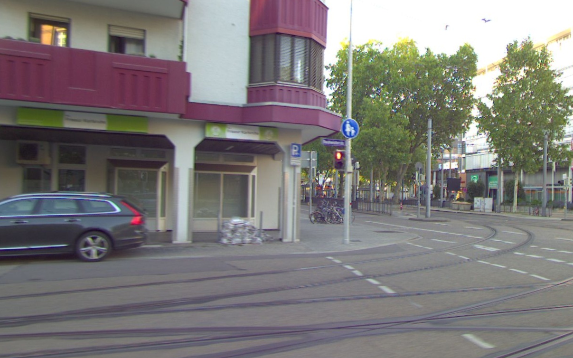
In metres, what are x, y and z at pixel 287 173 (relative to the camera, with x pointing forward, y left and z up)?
(14.70, -0.07, 0.16)

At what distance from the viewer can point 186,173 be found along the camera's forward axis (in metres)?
13.8

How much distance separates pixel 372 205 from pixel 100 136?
25437mm

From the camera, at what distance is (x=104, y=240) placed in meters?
10.9

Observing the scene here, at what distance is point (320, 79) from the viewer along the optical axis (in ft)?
48.3

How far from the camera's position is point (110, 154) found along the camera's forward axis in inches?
667

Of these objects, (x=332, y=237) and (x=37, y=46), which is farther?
(x=332, y=237)

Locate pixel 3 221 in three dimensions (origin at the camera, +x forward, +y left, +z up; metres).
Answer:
(10.40, 5.76, -0.83)

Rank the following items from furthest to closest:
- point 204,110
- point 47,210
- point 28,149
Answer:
point 28,149 > point 204,110 > point 47,210

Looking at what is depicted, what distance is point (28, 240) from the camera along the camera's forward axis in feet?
34.4

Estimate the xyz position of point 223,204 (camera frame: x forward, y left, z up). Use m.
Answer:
(19.00, 2.43, -0.98)

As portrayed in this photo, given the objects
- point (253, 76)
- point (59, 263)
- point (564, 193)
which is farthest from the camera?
point (564, 193)

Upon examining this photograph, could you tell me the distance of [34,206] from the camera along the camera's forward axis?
1067 centimetres

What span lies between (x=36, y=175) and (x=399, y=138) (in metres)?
27.5

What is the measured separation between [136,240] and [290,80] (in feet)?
20.2

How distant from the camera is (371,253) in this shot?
440 inches

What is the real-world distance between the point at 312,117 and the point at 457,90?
46749 millimetres

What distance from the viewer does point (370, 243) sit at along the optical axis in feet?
44.2

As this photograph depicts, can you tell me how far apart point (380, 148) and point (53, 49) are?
104ft

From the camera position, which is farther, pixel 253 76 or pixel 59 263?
pixel 253 76

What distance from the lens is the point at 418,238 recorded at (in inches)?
591

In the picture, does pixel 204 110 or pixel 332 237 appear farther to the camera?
pixel 332 237

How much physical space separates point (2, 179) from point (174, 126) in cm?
650
